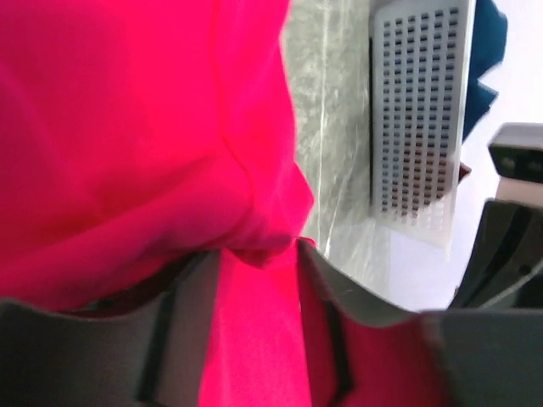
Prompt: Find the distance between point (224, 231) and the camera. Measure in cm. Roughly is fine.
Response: Point (224, 231) sits about 13 centimeters away.

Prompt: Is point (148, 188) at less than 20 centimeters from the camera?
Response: yes

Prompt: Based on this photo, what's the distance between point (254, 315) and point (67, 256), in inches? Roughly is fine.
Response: 4 inches or so.

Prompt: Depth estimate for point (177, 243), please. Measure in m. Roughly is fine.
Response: Somewhere near 0.12 meters.

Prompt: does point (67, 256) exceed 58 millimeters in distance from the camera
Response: yes

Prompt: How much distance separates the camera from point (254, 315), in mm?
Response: It's 176 millimeters away.

